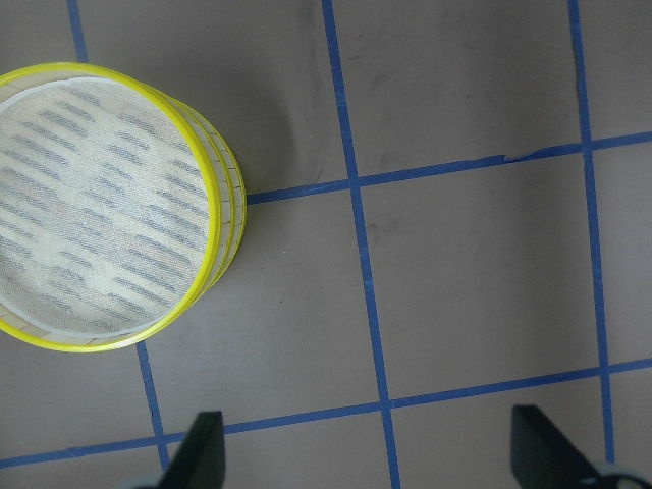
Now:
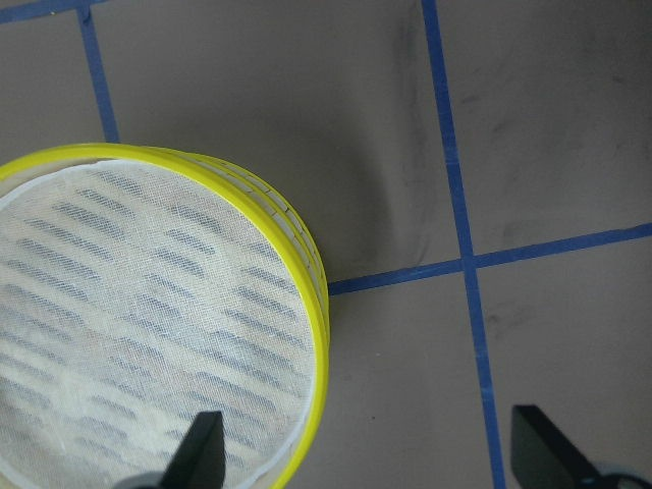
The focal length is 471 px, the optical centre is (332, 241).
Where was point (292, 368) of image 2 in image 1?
[203, 233]
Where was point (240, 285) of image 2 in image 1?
[167, 172]
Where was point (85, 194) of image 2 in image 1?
[60, 104]
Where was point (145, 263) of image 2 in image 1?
[100, 154]
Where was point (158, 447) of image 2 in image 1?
[106, 288]
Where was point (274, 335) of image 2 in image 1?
[190, 209]
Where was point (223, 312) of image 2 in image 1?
[155, 191]
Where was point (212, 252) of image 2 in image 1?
[147, 147]
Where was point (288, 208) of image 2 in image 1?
[215, 133]
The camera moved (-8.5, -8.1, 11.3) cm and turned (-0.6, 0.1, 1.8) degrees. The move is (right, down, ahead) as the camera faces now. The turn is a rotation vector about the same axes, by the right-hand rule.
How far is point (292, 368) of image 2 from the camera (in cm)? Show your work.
Match in image 1: (203, 233)
Lens distortion: small
Corrected for the turn = (203, 233) rotated by (0.6, -0.1, -1.8) degrees = (202, 232)
Shift in y = 232 − 368 = -136 px
Pixels from centre = 232 − 241 = -9 px
Depth = (focal length × move down − pixels from centre × move ahead) / shift = (471 × (-8.1) − (-9) × 11.3) / (-136) = (-3815.1 − (-101.7)) / (-136) = -3713.4 / (-136) = 27.3 cm
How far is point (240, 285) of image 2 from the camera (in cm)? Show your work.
Match in image 1: (167, 172)
Lens distortion: small
Corrected for the turn = (167, 172) rotated by (0.6, -0.1, -1.8) degrees = (164, 172)
Shift in y = 172 − 285 = -113 px
Pixels from centre = 172 − 241 = -69 px
Depth = (focal length × move down − pixels from centre × move ahead) / shift = (471 × (-8.1) − (-69) × 11.3) / (-113) = (-3815.1 − (-779.7)) / (-113) = -3035.4 / (-113) = 26.9 cm
